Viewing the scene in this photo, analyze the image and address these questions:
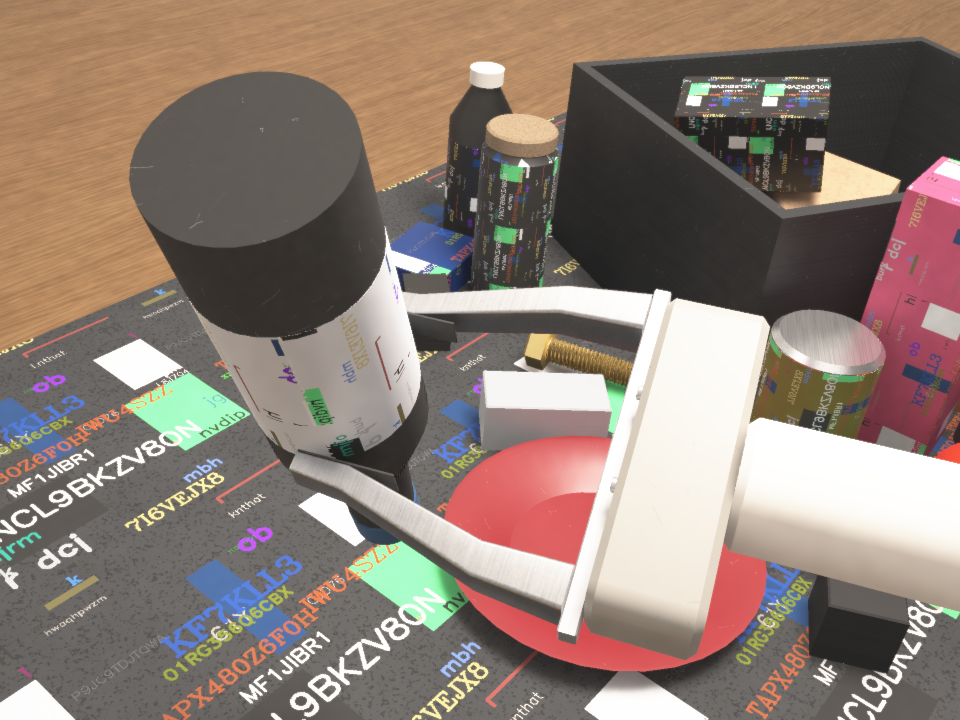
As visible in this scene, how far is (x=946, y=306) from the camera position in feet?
2.21

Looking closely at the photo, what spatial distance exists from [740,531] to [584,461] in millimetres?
398

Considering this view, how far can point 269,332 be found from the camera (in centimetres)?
28.1

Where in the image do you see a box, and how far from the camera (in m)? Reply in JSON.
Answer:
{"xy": [760, 127], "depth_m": 0.840}

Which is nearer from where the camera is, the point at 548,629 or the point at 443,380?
the point at 548,629

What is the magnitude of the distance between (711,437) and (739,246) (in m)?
0.44

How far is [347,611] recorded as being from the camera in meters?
0.60

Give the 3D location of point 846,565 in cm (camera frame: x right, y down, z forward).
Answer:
(10.9, 6.1, 30.7)

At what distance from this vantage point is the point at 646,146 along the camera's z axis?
32.26 inches

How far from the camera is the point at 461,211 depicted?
962 millimetres

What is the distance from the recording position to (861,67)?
102.5cm

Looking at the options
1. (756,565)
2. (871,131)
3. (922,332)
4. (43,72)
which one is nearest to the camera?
(756,565)

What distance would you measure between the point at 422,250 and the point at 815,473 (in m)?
0.63

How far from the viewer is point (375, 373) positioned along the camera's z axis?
31.7cm

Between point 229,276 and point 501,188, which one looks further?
point 501,188

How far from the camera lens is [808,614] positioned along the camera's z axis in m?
0.63

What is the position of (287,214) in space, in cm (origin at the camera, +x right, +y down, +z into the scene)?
(-4.7, -3.6, 25.3)

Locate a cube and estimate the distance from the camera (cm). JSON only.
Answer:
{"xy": [855, 624], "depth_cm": 57.9}

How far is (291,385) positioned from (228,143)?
0.244ft
